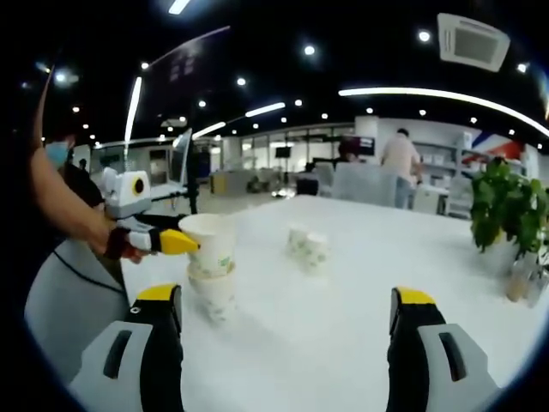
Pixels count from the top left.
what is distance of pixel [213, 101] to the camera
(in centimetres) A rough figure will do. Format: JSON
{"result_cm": 390}
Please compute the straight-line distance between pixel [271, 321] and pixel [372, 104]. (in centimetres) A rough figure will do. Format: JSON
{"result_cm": 550}
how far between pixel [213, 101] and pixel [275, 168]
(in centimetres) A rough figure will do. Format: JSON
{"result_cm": 298}
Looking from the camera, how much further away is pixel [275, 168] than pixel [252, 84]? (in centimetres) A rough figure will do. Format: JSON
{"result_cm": 268}
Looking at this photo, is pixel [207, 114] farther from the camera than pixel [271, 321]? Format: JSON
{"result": true}
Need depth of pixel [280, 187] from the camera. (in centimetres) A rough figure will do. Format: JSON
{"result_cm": 604}
